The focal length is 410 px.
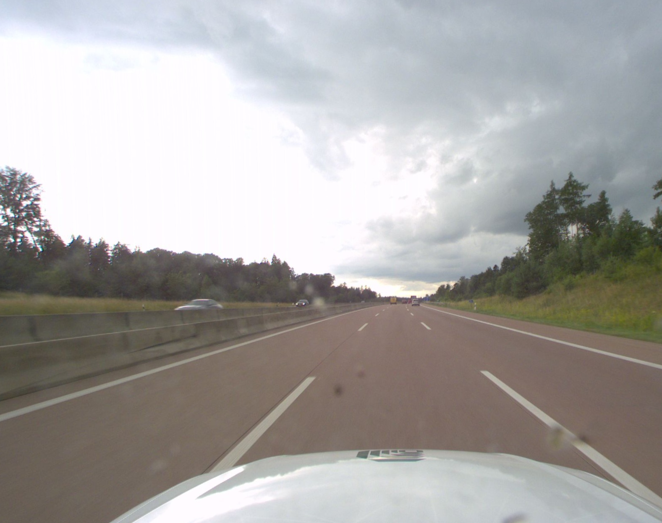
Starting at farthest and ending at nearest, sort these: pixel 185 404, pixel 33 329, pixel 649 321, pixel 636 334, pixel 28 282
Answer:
pixel 28 282, pixel 649 321, pixel 636 334, pixel 33 329, pixel 185 404

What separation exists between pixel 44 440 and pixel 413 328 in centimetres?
1729

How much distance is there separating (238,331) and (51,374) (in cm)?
928

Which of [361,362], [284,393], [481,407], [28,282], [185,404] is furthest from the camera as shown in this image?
[28,282]

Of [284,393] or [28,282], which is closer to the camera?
[284,393]

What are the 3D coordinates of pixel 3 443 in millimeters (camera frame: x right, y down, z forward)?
(-3532, 1985, 4841)

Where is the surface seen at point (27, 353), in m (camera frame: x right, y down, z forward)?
(-5.26, 1.64, 7.86)

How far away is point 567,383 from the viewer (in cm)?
650

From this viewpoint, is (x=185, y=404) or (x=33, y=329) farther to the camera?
(x=33, y=329)

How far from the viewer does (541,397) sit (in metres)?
5.59

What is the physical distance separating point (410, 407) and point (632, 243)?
153 ft

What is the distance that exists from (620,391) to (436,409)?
3.20 meters

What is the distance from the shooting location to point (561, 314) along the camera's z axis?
26.1 meters

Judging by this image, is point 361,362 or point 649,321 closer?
point 361,362

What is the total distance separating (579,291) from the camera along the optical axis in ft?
102

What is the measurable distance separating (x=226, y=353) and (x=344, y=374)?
16.5ft

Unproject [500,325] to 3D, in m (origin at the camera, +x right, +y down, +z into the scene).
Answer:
(9.05, 3.38, 20.41)

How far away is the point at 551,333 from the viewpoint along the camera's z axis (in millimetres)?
15623

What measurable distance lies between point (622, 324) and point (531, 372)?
48.4ft

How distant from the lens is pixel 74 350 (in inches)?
350

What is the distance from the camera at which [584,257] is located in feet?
159

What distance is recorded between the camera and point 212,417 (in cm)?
546

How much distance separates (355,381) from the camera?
291 inches
